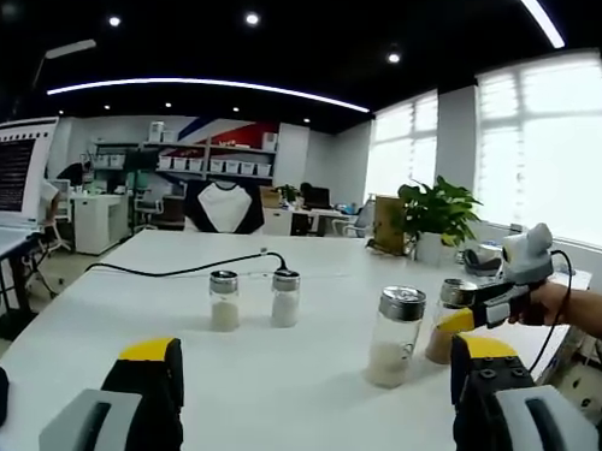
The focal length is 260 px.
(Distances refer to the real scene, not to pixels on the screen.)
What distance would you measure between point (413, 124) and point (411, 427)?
385.9cm

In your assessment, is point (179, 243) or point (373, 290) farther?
point (179, 243)

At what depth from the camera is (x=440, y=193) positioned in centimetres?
94.2

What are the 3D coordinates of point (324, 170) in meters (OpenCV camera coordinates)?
(0.530, -1.273, 5.697)

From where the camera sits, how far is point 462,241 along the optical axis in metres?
0.983

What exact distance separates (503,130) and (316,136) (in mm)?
4258

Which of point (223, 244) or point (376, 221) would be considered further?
point (376, 221)

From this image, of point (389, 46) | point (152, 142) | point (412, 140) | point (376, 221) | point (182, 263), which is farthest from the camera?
point (152, 142)

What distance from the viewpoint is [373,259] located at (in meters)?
0.950

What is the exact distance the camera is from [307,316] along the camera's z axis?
44.0cm

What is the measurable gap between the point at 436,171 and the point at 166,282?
3105 mm

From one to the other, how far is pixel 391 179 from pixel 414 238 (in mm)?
2999

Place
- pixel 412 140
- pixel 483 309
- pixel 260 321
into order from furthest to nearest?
1. pixel 412 140
2. pixel 260 321
3. pixel 483 309

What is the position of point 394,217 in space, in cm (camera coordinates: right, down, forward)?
(38.9, -3.6, 100.7)

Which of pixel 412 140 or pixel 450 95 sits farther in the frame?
pixel 412 140

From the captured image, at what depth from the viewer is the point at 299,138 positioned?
541.2cm

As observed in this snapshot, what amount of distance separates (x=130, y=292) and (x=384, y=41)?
3.316 m

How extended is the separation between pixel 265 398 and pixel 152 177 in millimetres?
5464

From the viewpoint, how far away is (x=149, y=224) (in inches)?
169.20

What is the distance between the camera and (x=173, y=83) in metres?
3.834

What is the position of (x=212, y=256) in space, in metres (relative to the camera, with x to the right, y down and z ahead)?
(-0.282, 0.098, 0.765)

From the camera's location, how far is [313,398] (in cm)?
23.3

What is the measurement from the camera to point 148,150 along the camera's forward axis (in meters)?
3.239
